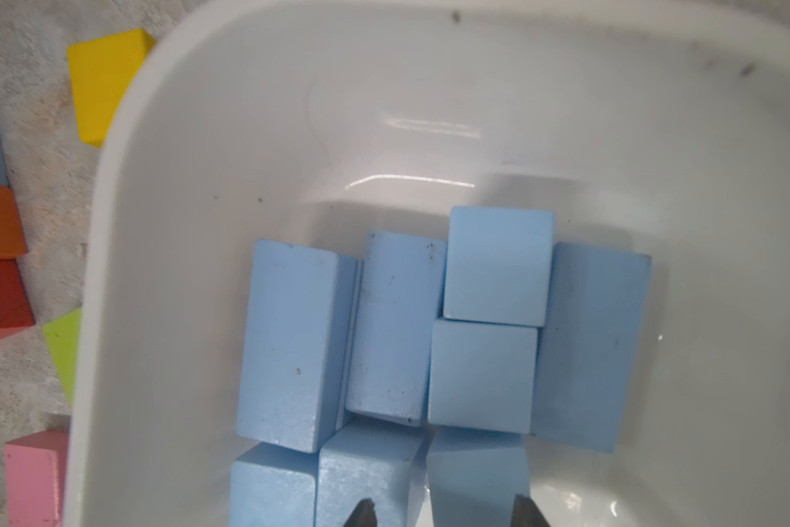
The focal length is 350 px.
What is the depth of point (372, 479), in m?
0.111
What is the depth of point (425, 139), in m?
0.115
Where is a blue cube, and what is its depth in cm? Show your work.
Position in the image: (479, 485)
Edges: (429, 490), (529, 489)
Span in pixels = √((529 - 429)² + (490 - 489)²) = 100 px
Physical span ≈ 3.0 cm
Depth = focal length · physical span / span in pixels = 350 · 3.0 / 100 = 10.5 cm
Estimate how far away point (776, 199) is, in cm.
7.5
